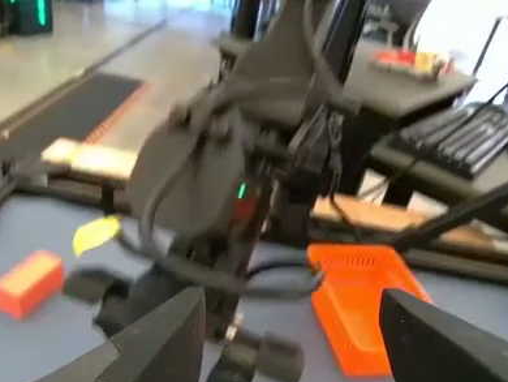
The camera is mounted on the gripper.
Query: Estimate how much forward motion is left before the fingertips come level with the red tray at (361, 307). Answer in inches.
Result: 13.6 in
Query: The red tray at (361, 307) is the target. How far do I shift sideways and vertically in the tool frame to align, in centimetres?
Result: 11.7 cm right / 19.0 cm down
